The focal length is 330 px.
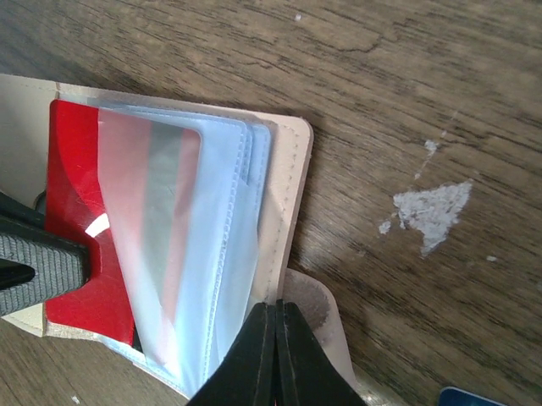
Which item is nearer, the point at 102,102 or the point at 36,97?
the point at 102,102

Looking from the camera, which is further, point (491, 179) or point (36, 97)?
point (36, 97)

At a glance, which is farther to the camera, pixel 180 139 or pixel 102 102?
pixel 102 102

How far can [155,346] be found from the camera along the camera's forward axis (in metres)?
0.12

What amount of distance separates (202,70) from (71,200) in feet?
0.21

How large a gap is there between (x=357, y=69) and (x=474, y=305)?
6.3 centimetres

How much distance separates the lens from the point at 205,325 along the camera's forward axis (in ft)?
0.34

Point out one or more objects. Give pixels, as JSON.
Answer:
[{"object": "clear sleeves", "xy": [212, 254]}]

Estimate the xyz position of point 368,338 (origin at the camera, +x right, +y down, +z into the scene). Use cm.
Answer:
(2.7, 3.7, 8.9)

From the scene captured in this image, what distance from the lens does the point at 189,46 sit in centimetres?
10.4

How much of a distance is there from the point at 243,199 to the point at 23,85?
125 mm

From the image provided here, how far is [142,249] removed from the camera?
0.11m

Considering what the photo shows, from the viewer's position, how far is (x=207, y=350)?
0.346ft

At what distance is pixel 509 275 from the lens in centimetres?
7.2

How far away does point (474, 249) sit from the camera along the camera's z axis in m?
0.07

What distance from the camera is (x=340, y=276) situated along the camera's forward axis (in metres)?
0.09

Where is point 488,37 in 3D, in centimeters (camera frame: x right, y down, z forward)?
(4.6, -3.5, 6.8)

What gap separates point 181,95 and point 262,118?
0.111 ft
